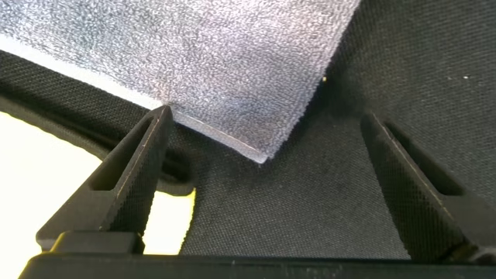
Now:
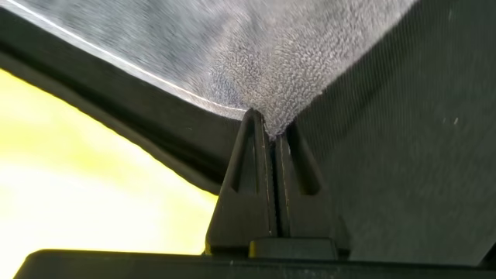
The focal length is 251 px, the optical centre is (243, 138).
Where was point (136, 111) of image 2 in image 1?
[75, 111]
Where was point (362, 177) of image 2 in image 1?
[349, 159]
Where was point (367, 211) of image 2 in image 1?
[359, 198]
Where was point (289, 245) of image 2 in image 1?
on the gripper
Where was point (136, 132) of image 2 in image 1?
[78, 135]
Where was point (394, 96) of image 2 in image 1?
[381, 56]
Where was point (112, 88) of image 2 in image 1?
[45, 87]
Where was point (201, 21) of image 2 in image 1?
out of view
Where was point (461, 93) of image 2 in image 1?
[473, 41]
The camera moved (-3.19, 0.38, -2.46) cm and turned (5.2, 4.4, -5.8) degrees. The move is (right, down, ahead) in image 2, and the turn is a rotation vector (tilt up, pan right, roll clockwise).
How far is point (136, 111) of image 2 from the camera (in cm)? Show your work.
In image 1: (75, 111)
Lens distortion: small
Without the rotation = (75, 111) rotated by (-5.2, -4.4, 5.8) degrees = (50, 114)
Parallax in x = 50 - 136 = -86 px
Pixels from centre = 50 - 243 = -193 px
Depth = (focal length * move right - pixels from centre * move ahead) / parallax = (251 * (-3.19) - (-193) * (-2.46)) / (-86) = (-800.69 - 474.78) / (-86) = -1275.47 / (-86) = 14.8 cm
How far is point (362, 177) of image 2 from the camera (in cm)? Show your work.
In image 1: (349, 159)
Lens distortion: small
Without the rotation = (349, 159) rotated by (-5.2, -4.4, 5.8) degrees = (324, 191)
Parallax in x = 324 - 362 = -38 px
Pixels from centre = 324 - 243 = 81 px
Depth = (focal length * move right - pixels from centre * move ahead) / parallax = (251 * (-3.19) - 81 * (-2.46)) / (-38) = (-800.69 - (-199.26)) / (-38) = -601.43 / (-38) = 15.8 cm
